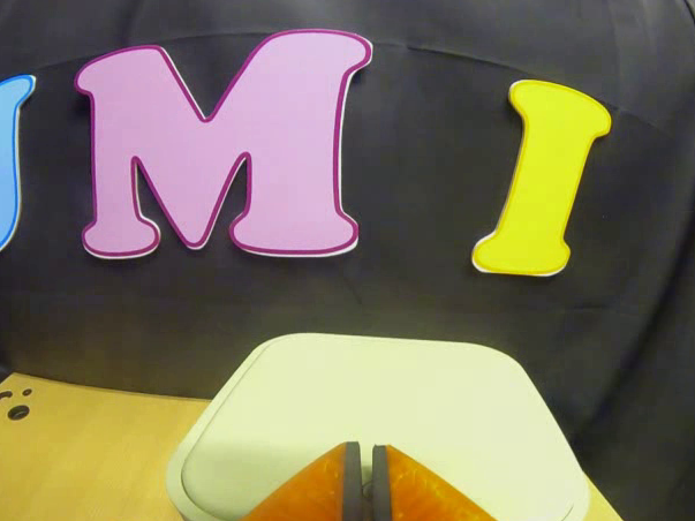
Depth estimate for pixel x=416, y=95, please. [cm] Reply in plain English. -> I'd estimate 37.3 cm.
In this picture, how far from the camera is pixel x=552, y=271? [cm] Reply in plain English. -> 48.1 cm from the camera.
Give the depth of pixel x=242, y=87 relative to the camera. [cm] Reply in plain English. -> Close to 35.0 cm.
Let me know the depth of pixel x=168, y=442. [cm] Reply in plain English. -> 46.1 cm from the camera.
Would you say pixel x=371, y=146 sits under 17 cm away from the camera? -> no
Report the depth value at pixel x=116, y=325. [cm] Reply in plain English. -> Close to 46.6 cm.
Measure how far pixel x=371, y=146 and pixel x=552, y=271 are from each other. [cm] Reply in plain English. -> It comes to 32.5 cm.
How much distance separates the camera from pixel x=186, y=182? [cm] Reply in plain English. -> Its depth is about 38.6 cm.
